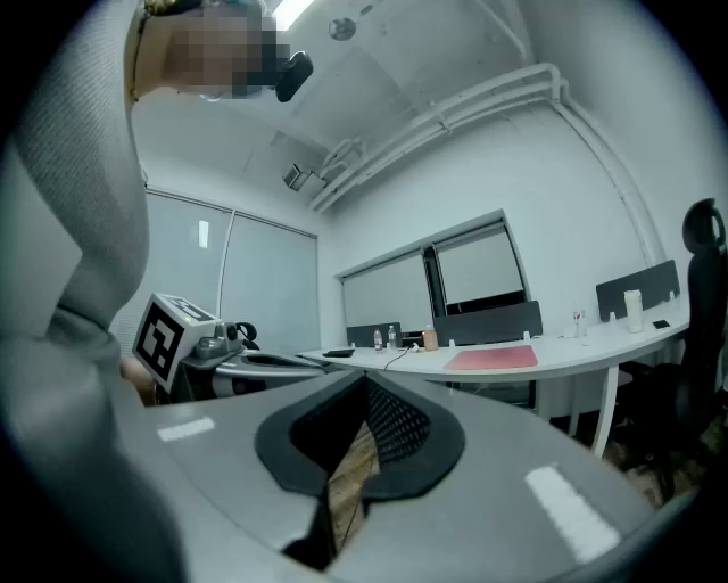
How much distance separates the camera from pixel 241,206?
5.3 feet

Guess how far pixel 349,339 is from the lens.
6.6 feet

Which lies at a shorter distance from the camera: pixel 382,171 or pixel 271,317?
pixel 271,317

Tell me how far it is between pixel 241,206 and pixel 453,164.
7.7 feet

